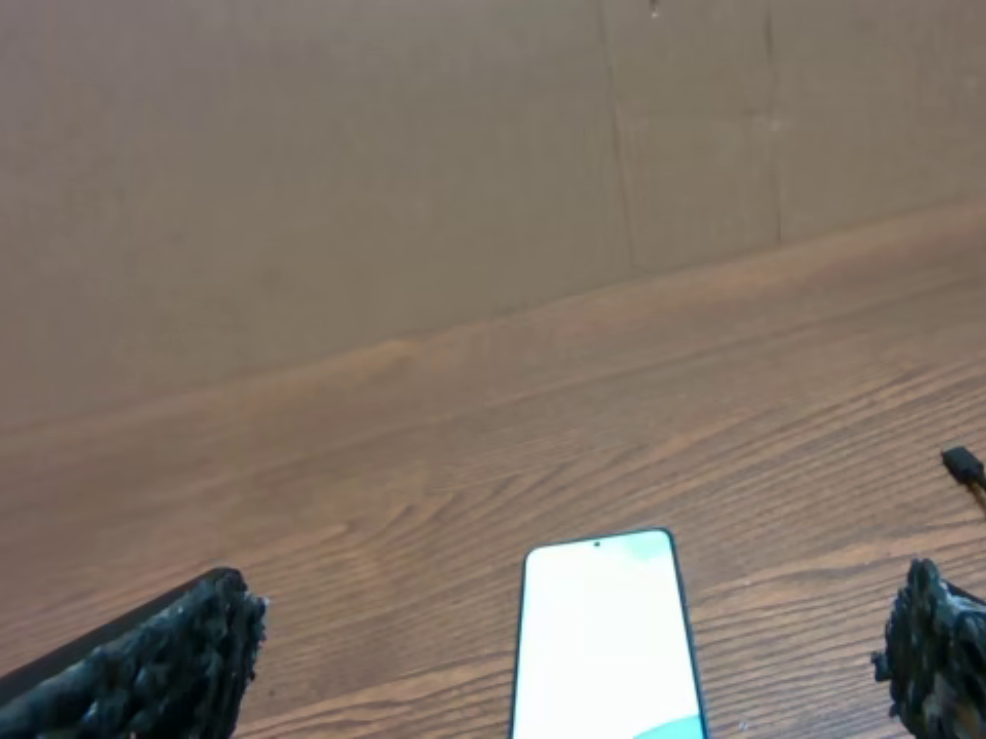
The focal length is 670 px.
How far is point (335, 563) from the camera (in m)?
0.37
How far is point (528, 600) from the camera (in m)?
0.31
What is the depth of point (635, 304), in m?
0.59
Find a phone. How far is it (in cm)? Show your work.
Pixel: (604, 655)
Opposite edges: (520, 634), (691, 634)
Span in the image = 691 − 520 = 171 px
Real span ≈ 7.4 cm
Depth = focal length × real span / span in the image = 670 × 7.4 / 171 = 29.0 cm
